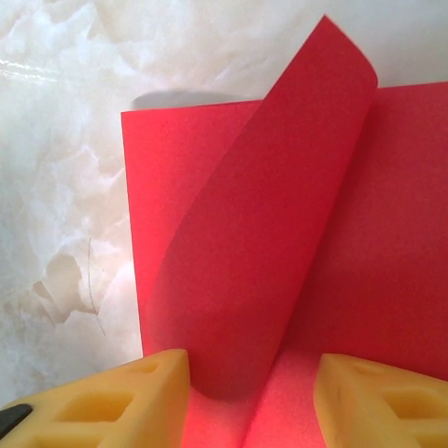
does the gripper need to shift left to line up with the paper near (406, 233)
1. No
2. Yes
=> 1
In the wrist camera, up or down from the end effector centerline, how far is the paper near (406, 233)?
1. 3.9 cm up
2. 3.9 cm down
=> 1
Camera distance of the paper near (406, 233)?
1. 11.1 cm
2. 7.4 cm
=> 2
